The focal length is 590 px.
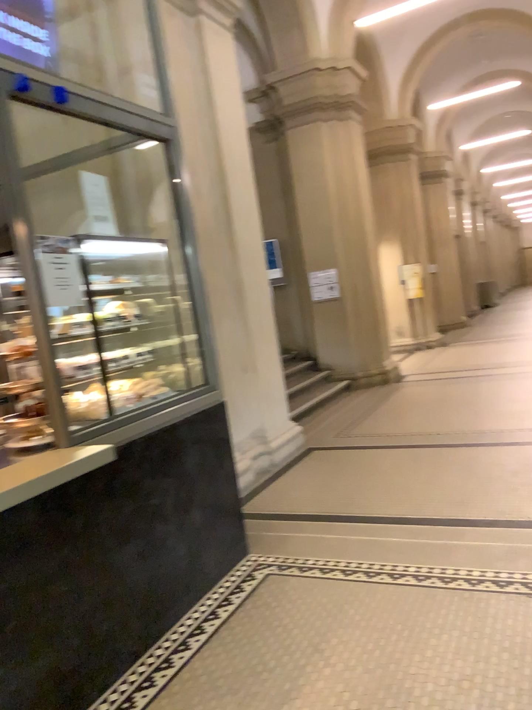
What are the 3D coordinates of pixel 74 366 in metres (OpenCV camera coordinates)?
(-0.92, 0.06, 2.84)

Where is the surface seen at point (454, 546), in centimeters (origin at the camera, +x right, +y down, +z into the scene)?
(100, 103, 316)

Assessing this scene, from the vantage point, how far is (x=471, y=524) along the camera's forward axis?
340cm

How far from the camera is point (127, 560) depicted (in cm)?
260

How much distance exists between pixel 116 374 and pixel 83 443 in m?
0.86

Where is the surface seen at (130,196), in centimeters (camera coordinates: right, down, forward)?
(-96, -109, 414)

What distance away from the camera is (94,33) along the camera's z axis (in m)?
4.03

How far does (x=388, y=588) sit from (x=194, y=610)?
948 mm

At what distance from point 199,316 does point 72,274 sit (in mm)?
991

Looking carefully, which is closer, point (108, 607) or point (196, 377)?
point (108, 607)

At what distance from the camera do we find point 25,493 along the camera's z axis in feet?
6.36

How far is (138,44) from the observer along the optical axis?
408cm

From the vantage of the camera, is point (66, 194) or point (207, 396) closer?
point (207, 396)

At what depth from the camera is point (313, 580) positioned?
3027 millimetres

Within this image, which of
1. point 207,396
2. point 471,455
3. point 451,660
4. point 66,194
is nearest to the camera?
point 451,660

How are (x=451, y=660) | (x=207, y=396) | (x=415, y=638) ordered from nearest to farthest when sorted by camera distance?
(x=451, y=660) → (x=415, y=638) → (x=207, y=396)

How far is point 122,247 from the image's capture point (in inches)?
116

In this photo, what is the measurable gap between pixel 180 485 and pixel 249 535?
926 millimetres

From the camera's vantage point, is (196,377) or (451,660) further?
(196,377)

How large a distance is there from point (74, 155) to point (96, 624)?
2.63 meters

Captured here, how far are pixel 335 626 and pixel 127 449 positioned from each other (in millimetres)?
1201

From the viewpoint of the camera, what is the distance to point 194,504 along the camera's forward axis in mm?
3102

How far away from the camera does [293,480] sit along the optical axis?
4.67 meters
